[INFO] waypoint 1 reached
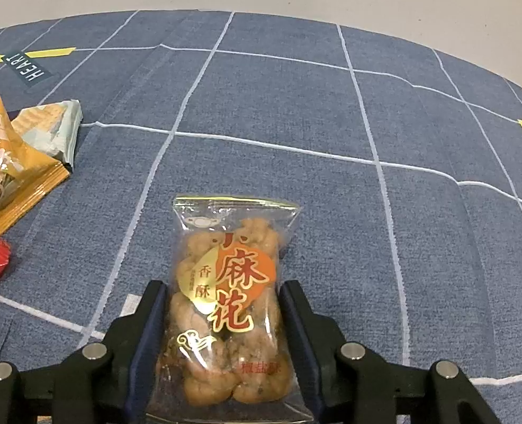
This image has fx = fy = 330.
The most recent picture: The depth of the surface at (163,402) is 9 centimetres.
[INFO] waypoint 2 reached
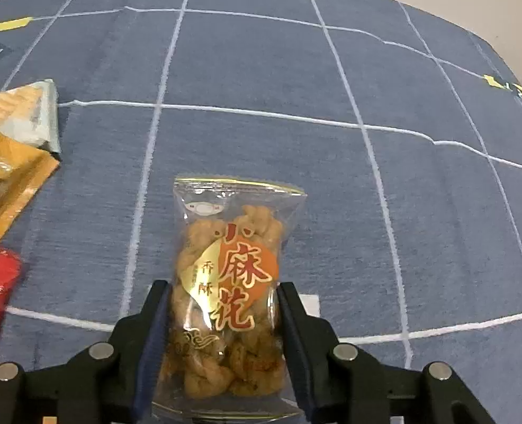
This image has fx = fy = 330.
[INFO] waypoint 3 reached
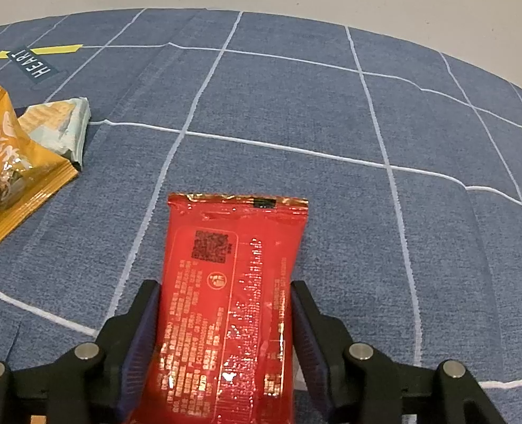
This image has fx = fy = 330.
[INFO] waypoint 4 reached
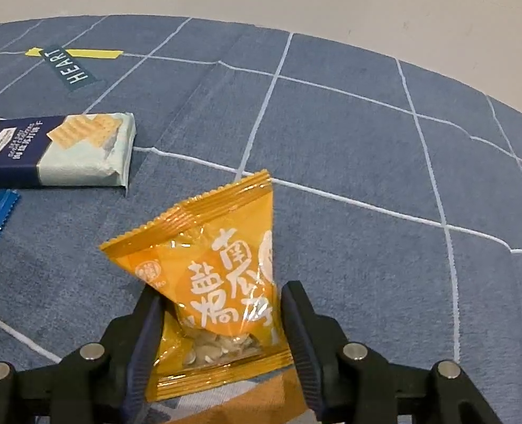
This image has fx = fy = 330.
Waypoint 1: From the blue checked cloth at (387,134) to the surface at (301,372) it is 18 centimetres.
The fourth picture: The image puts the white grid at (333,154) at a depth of 20 centimetres.
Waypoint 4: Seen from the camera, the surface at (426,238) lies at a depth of 17 centimetres.
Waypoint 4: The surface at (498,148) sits 25 centimetres from the camera.
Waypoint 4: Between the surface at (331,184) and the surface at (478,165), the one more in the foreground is the surface at (331,184).
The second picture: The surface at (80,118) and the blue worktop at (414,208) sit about 20 centimetres from each other.
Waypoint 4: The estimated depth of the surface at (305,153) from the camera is 20 centimetres.
